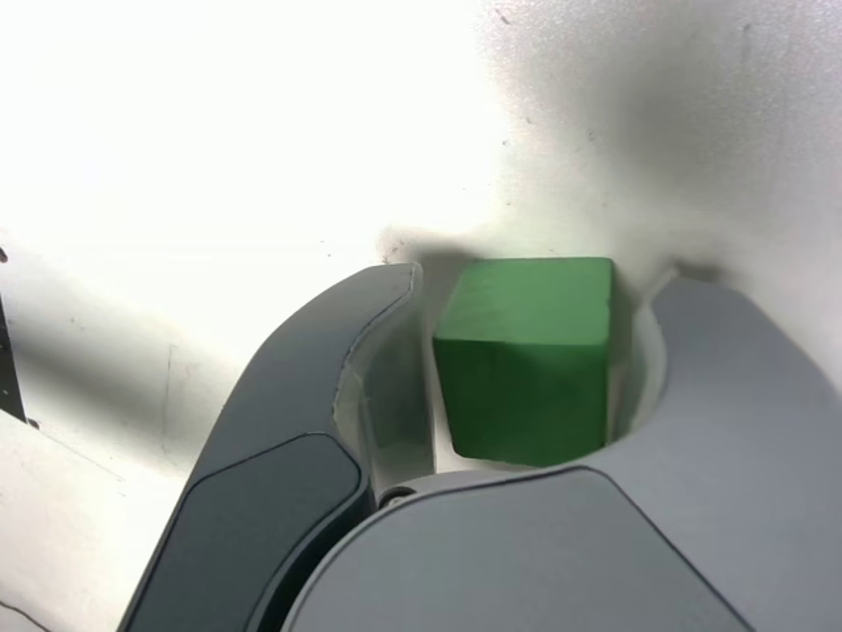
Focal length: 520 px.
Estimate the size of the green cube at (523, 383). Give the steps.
Physical size ≈ 5.5 cm
Edges: (523, 258), (523, 464)
Size in the image = 464 - 258 = 206 px
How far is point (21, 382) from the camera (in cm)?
28.4
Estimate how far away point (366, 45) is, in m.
0.127
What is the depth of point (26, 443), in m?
0.328
